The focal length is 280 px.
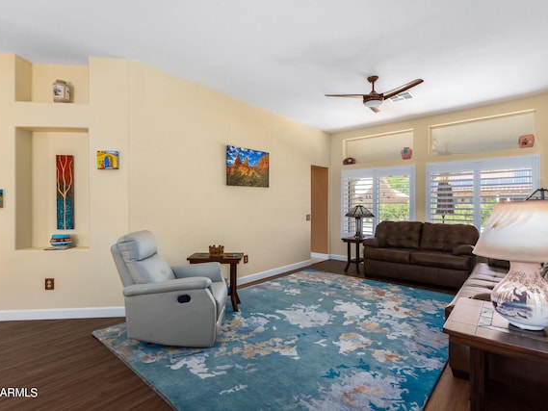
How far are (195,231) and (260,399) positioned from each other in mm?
2529

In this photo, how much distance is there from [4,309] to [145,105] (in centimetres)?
279

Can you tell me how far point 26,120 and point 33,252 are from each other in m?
1.48

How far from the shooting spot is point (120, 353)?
239 centimetres

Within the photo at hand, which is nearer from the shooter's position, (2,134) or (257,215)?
(2,134)

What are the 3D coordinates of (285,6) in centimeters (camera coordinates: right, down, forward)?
(10, -167, 233)

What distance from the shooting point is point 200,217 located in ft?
13.2

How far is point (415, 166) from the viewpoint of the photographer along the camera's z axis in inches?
211

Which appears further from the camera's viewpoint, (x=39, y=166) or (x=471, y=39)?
(x=39, y=166)

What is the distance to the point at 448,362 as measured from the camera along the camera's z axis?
7.27ft

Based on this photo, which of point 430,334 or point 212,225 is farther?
point 212,225

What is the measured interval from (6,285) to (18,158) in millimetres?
1426

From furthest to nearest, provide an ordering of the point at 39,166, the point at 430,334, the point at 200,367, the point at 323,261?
the point at 323,261
the point at 39,166
the point at 430,334
the point at 200,367

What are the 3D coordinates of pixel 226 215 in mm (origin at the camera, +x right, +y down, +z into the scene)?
(-736, 150, 4364)

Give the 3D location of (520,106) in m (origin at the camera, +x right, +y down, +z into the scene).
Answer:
(3.89, -1.56, 4.33)

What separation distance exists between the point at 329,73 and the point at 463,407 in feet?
11.5

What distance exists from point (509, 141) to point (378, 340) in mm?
4181

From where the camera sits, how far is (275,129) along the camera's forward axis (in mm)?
5179

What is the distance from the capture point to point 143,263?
262 cm

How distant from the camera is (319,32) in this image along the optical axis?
2686mm

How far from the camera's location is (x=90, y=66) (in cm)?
323

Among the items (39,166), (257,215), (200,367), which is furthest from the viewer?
(257,215)

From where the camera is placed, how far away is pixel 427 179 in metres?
5.21
